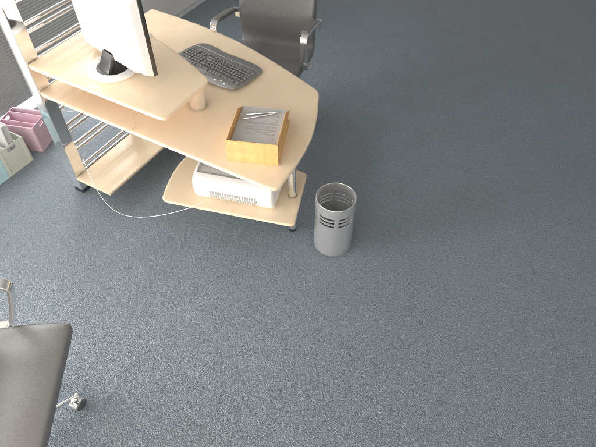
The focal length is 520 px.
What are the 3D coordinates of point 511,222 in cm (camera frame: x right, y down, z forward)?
(125, -1, 301)

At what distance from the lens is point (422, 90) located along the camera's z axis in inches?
152

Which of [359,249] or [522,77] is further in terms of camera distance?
[522,77]

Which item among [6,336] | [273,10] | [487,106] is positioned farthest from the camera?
[487,106]

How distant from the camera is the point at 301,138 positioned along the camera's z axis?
2374 millimetres

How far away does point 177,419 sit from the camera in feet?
7.41

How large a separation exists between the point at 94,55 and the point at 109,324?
4.37 ft

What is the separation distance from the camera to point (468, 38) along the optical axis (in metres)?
4.36

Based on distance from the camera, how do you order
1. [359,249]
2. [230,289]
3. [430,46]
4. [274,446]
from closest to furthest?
[274,446] < [230,289] < [359,249] < [430,46]

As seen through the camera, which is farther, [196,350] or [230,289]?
[230,289]

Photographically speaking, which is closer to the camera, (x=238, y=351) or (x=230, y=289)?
(x=238, y=351)

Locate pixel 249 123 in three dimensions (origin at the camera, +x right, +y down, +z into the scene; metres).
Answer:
(-0.22, -0.45, 2.33)

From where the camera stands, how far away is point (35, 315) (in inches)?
102

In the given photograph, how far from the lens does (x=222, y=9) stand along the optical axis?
467cm

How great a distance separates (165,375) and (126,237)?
2.96 ft

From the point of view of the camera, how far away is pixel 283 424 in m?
2.25

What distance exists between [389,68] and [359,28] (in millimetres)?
645

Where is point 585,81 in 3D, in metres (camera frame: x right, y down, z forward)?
(2.20, -1.08, 3.95)

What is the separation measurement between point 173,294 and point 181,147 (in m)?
0.80

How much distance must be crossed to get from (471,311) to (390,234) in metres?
0.62

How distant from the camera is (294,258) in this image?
9.30 ft

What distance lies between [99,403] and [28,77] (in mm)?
1610

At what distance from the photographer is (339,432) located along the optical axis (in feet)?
7.30
